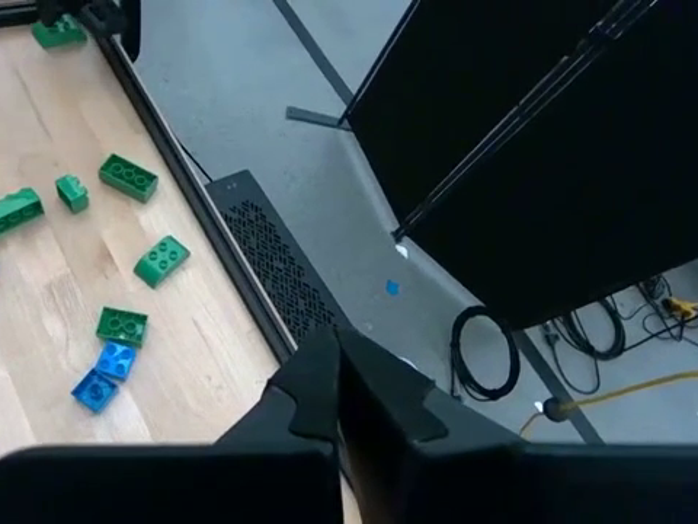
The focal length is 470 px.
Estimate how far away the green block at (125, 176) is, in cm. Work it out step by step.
Actual size ≈ 6.9 cm
Opposite edges: (102, 164), (153, 190)
Size in pixels = √((153 - 102)² + (190 - 164)²) = 57 px
Distance = focal length × actual size / size in pixels = 470 × 6.9 / 57 = 56.9 cm
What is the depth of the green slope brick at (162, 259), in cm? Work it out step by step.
Actual size ≈ 6.0 cm
Opposite edges: (141, 279), (180, 243)
Size in pixels = √((180 - 141)² + (279 - 243)²) = 53 px
Distance = focal length × actual size / size in pixels = 470 × 6.0 / 53 = 53.2 cm
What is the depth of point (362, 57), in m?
2.179
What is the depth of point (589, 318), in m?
1.897
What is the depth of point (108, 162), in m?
0.577
